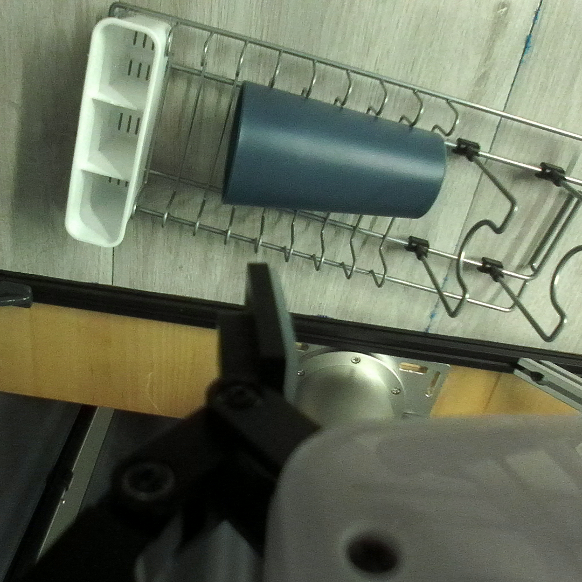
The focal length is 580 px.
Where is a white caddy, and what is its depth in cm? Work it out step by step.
Position in the image: (152, 107)
Edges: (78, 124), (152, 136)
Span in pixels = √((152 − 78)² + (136 − 124)²) = 75 px
Actual span ≈ 5.0 cm
Depth = focal length × actual span / span in pixels = 580 × 5.0 / 75 = 38.7 cm
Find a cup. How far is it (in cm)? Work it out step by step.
Position in the image: (340, 156)
Edges: (230, 141), (444, 176)
Span in pixels = √((444 − 230)² + (176 − 141)²) = 217 px
Actual span ≈ 15.4 cm
Depth = focal length × actual span / span in pixels = 580 × 15.4 / 217 = 41.2 cm
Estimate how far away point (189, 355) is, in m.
0.601
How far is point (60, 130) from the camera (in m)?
0.499
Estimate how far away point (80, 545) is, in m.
0.088
